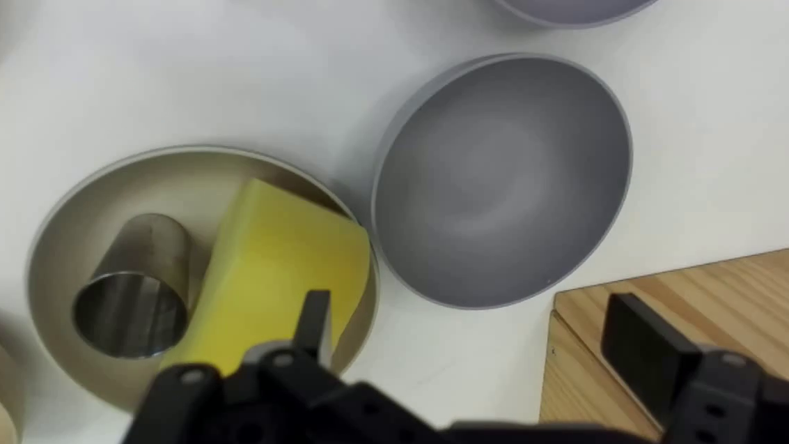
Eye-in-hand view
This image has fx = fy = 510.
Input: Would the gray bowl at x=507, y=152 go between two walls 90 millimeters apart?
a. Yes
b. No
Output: b
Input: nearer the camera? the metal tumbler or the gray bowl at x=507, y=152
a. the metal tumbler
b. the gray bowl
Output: a
